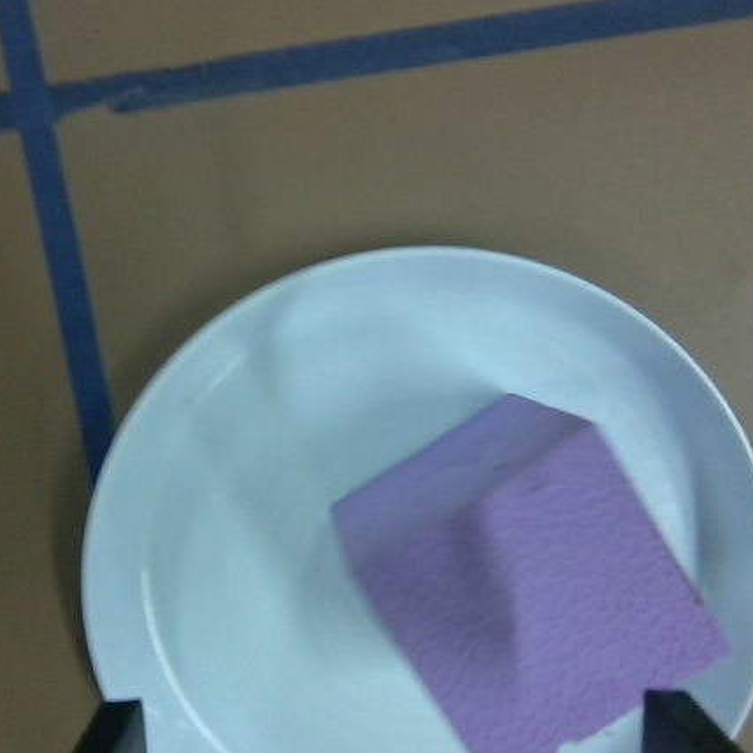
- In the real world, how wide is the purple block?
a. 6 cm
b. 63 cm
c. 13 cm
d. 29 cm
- a
